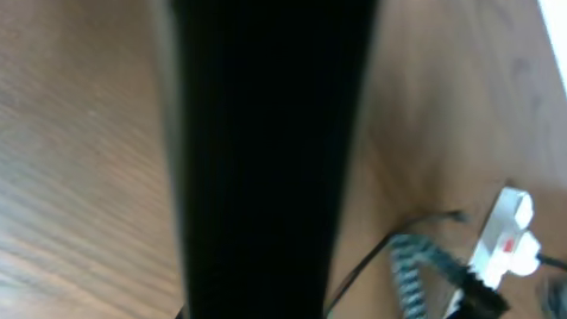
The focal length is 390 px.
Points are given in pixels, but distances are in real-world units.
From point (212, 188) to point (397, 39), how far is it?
22.0cm

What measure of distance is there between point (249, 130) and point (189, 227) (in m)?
0.076

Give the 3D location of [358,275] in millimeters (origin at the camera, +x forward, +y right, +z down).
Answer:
(388, 72, 113)

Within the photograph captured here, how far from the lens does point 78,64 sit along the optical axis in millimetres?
191

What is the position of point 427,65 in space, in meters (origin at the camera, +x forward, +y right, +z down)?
(0.388, 0.140, -0.092)

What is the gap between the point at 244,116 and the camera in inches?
9.99

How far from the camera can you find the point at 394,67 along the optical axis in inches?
14.08

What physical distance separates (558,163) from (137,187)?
713 mm

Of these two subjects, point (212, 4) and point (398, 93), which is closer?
point (212, 4)

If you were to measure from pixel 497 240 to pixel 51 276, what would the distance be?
1.683 feet

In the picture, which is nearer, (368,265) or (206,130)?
(206,130)

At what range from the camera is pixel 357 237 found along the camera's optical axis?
1.227 ft

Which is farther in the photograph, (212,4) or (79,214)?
(212,4)

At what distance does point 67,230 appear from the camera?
8.11 inches

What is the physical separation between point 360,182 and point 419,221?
4.80 inches

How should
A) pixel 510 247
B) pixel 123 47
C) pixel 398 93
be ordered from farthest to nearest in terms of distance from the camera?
pixel 510 247 > pixel 398 93 > pixel 123 47

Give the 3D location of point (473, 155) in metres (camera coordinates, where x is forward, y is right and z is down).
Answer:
(0.487, 0.229, -0.006)

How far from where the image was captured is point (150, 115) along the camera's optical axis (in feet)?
0.728

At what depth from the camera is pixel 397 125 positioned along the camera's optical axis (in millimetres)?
377

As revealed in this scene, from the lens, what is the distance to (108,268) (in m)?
0.226

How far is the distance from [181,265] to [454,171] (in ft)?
1.124

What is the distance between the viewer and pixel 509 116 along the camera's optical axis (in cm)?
53.0

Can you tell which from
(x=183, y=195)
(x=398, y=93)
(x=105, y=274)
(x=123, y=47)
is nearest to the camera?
(x=123, y=47)
